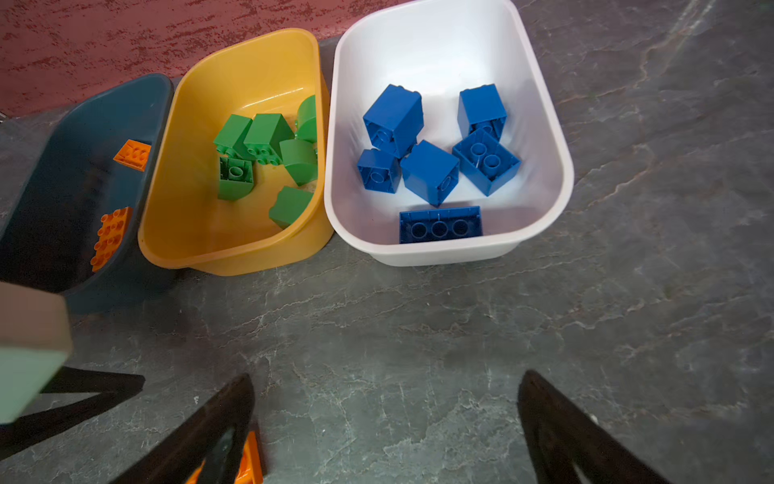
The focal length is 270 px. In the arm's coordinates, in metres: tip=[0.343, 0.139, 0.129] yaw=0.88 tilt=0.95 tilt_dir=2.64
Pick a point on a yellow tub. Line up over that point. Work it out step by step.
Yellow tub: pixel (221, 237)
Spot straight below the gripper: (419, 384)
Gap right in the image ≈ -0.194 m
Gap up in the image ≈ 0.126 m
Image right, in the arm's axes = (cos(yaw), sin(yaw)) = (cos(0.88), sin(0.88)) = (0.637, 0.771)
Image up, in the arm's axes = (-sin(yaw), cos(yaw)) = (-0.771, 0.637)
Move = gap right * image right + gap up * image up = -0.194 * (0.637, 0.771) + 0.126 * (-0.771, 0.637) = (-0.221, -0.069) m
Goal = tip + move = (0.343, 0.139) + (-0.221, -0.069) = (0.122, 0.070) m
Length of the move = sqrt((-0.221)^2 + (-0.069)^2) = 0.232 m
Lined up already (within 0.02 m)? 0.232 >= 0.02, so no
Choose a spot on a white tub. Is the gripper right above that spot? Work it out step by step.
White tub: pixel (439, 47)
Spot straight below the gripper: (419, 384)
Gap right in the image ≈ 0.045 m
Gap up in the image ≈ 0.305 m
Image right, in the arm's axes = (cos(yaw), sin(yaw)) = (cos(0.88), sin(0.88)) = (0.637, 0.771)
Image up, in the arm's axes = (-sin(yaw), cos(yaw)) = (-0.771, 0.637)
Move = gap right * image right + gap up * image up = 0.045 * (0.637, 0.771) + 0.305 * (-0.771, 0.637) = (-0.206, 0.229) m
Goal = tip + move = (0.343, 0.139) + (-0.206, 0.229) = (0.137, 0.368) m
Length of the move = sqrt((-0.206)^2 + 0.229^2) = 0.308 m
Lined up (within 0.02 m)? 0.308 >= 0.02, so no
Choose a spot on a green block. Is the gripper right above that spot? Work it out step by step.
Green block: pixel (294, 199)
Spot straight below the gripper: (419, 384)
Gap right in the image ≈ -0.097 m
Gap up in the image ≈ 0.138 m
Image right, in the arm's axes = (cos(yaw), sin(yaw)) = (cos(0.88), sin(0.88)) = (0.637, 0.771)
Image up, in the arm's axes = (-sin(yaw), cos(yaw)) = (-0.771, 0.637)
Move = gap right * image right + gap up * image up = -0.097 * (0.637, 0.771) + 0.138 * (-0.771, 0.637) = (-0.168, 0.013) m
Goal = tip + move = (0.343, 0.139) + (-0.168, 0.013) = (0.175, 0.152) m
Length of the move = sqrt((-0.168)^2 + 0.013^2) = 0.169 m
Lined up (within 0.02 m)? 0.169 >= 0.02, so no
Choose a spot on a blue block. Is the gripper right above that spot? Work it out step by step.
Blue block: pixel (393, 118)
Spot straight below the gripper: (419, 384)
Gap right in the image ≈ -0.001 m
Gap up in the image ≈ 0.173 m
Image right, in the arm's axes = (cos(yaw), sin(yaw)) = (cos(0.88), sin(0.88)) = (0.637, 0.771)
Image up, in the arm's axes = (-sin(yaw), cos(yaw)) = (-0.771, 0.637)
Move = gap right * image right + gap up * image up = -0.001 * (0.637, 0.771) + 0.173 * (-0.771, 0.637) = (-0.134, 0.109) m
Goal = tip + move = (0.343, 0.139) + (-0.134, 0.109) = (0.209, 0.248) m
Length of the move = sqrt((-0.134)^2 + 0.109^2) = 0.173 m
Lined up (within 0.02 m)? 0.173 >= 0.02, so no
